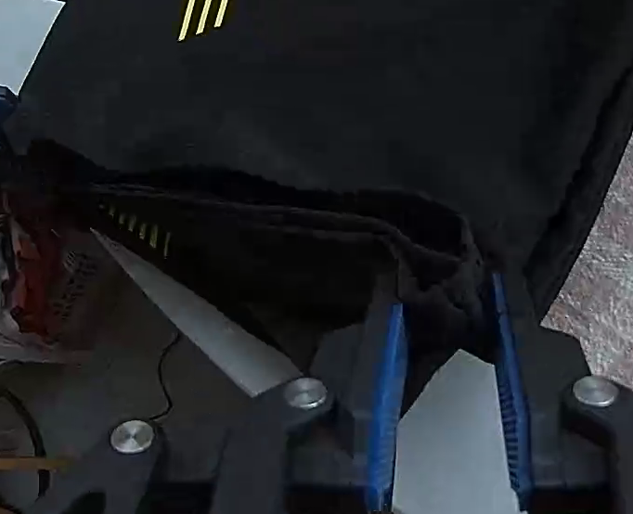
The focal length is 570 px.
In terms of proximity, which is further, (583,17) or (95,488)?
(583,17)

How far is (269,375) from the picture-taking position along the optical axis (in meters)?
0.208

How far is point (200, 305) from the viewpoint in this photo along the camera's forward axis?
0.736ft

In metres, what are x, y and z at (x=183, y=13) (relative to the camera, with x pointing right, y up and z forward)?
(-0.062, 0.102, 0.228)

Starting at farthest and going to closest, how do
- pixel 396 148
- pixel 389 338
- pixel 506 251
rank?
pixel 396 148
pixel 506 251
pixel 389 338

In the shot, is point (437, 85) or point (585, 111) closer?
point (585, 111)

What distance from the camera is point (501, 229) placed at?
16.1 centimetres

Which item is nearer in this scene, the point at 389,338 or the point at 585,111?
the point at 389,338

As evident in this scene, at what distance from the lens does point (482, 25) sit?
18.0 cm

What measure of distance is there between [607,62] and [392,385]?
13.4 centimetres

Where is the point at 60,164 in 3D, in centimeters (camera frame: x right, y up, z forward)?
(-10.0, 3.0, 20.2)

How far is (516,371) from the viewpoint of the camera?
0.285ft

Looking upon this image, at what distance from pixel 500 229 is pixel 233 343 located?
111 mm

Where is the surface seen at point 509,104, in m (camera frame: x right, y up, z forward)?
(0.061, 0.048, 0.168)

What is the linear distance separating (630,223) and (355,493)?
5.52 inches

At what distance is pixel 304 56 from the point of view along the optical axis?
0.659 ft

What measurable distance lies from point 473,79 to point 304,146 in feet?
0.201

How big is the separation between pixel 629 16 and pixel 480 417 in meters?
0.145

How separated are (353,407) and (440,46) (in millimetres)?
142

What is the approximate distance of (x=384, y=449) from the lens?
0.080 metres

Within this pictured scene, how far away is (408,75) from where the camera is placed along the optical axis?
18.5cm

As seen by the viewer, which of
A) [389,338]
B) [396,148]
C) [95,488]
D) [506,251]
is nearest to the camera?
[95,488]

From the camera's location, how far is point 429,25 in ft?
0.616
